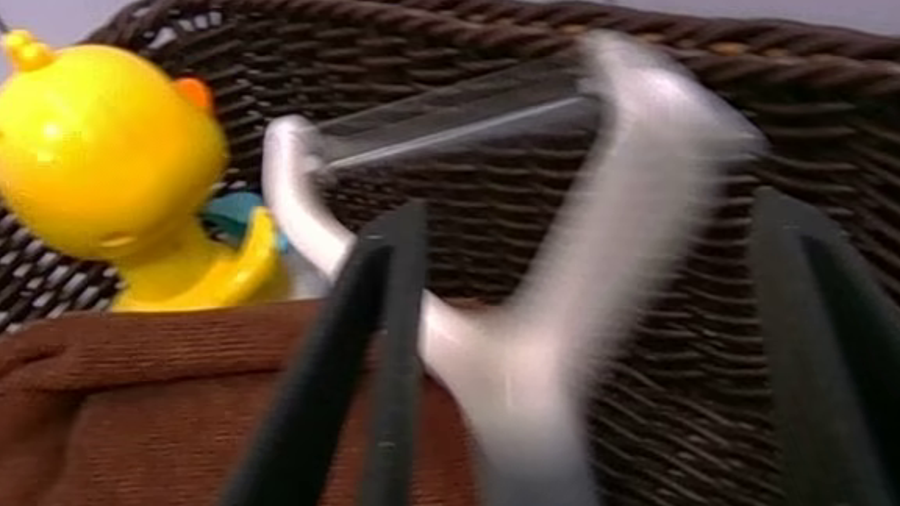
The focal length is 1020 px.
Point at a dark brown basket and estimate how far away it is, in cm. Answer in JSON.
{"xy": [894, 177], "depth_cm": 19.1}
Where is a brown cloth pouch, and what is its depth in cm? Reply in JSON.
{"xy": [113, 472], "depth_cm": 20.7}
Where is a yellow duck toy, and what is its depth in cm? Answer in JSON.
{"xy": [113, 166], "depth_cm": 25.7}
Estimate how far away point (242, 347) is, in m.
0.211
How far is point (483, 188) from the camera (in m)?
0.281
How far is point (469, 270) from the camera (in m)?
0.308
